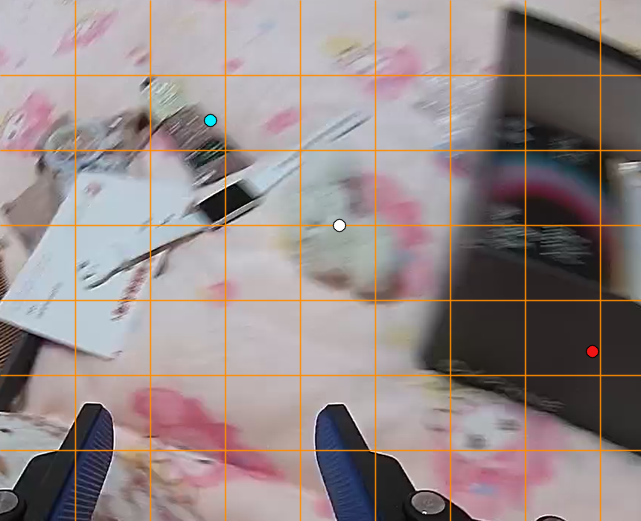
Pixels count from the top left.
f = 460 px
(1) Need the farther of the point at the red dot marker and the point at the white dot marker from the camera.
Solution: It would be the point at the white dot marker.
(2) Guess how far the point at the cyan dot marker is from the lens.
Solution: About 355 mm from the camera.
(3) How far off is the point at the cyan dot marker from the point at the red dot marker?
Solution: They're about 314 mm apart.
